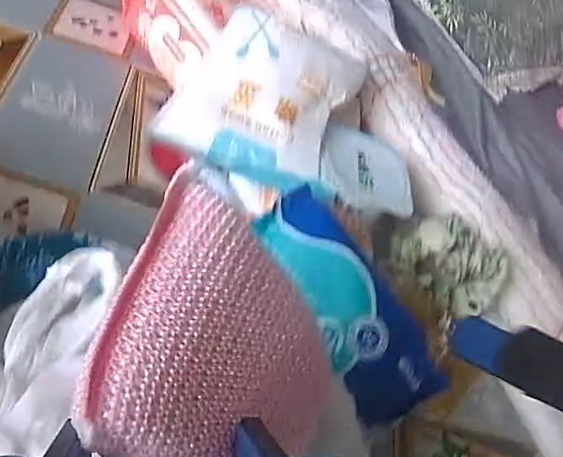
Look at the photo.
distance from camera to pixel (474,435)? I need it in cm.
36.7 cm.
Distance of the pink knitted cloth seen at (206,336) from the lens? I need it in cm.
It's roughly 13.9 cm from the lens.
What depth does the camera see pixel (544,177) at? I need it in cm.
54.7 cm.
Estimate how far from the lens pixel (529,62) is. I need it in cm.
Maybe 68.7 cm.
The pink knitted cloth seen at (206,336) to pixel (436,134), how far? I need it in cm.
35.4 cm or so.
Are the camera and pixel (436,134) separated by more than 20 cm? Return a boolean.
true
